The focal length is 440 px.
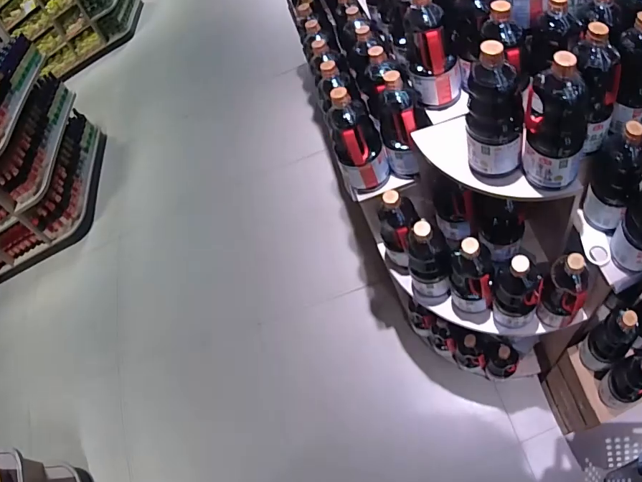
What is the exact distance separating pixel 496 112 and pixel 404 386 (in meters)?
1.150

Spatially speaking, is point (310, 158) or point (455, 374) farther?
point (310, 158)

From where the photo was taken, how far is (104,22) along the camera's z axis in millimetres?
3202

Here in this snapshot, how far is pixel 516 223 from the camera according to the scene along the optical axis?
84.7 cm

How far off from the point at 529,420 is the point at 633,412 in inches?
14.89

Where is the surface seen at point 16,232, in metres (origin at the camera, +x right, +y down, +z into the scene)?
(-1.772, 0.003, 2.104)

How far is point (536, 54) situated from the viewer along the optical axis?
2.204ft

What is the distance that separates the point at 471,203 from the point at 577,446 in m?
1.011

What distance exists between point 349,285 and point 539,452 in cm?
96.8

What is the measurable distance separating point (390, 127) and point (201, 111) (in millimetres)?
1859

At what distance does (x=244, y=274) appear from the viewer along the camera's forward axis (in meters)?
1.871

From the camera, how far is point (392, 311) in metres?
1.666

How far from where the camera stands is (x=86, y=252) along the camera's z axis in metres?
2.282

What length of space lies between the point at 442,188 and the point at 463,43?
1.012ft

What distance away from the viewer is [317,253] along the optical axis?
6.070ft

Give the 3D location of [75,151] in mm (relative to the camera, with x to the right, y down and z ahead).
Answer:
(-1518, -499, 2360)

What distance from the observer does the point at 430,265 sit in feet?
2.978

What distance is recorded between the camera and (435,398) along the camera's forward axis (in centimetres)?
145.7

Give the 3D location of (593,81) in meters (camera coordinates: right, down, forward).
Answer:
(0.433, -0.251, 0.575)
